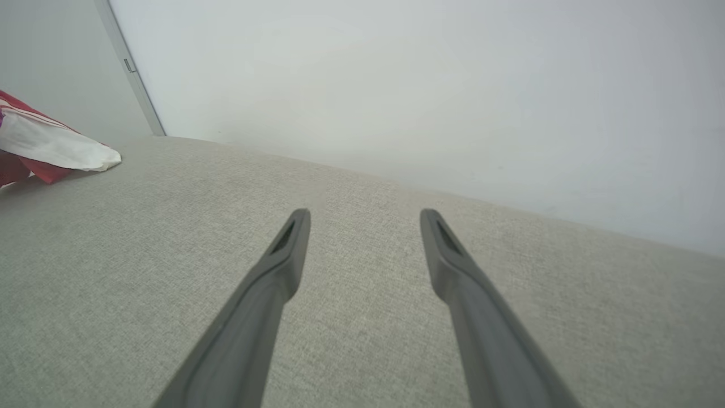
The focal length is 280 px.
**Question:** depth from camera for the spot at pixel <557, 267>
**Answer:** The z-distance from the camera to the spot at pixel <557, 267> is 21.6 centimetres.

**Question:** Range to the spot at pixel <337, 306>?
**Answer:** The camera sees the spot at pixel <337, 306> at a depth of 18.8 centimetres.

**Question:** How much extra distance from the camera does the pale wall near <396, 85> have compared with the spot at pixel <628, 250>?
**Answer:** The extra depth of the pale wall near <396, 85> over the spot at pixel <628, 250> is 21.8 centimetres.

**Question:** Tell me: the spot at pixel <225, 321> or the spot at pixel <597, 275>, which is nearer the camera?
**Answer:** Between the spot at pixel <225, 321> and the spot at pixel <597, 275>, the one more in the foreground is the spot at pixel <225, 321>.

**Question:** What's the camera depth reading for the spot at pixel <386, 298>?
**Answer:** The camera sees the spot at pixel <386, 298> at a depth of 19.2 centimetres.

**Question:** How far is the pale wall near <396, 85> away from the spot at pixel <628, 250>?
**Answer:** Straight-line distance, the pale wall near <396, 85> to the spot at pixel <628, 250>: 36.7 centimetres.

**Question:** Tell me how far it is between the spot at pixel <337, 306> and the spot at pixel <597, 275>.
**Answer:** Straight-line distance, the spot at pixel <337, 306> to the spot at pixel <597, 275>: 20.3 centimetres.

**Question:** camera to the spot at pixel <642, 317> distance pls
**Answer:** The depth at the spot at pixel <642, 317> is 17.5 centimetres.

